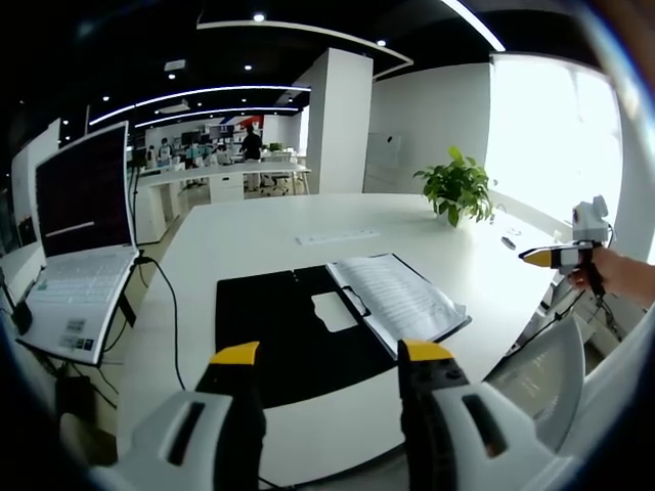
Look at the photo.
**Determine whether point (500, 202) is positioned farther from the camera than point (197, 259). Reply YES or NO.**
YES.

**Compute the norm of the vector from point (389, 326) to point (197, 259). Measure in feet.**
1.7

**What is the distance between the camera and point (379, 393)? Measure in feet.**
0.8

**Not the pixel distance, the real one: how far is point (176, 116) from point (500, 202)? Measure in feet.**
25.5

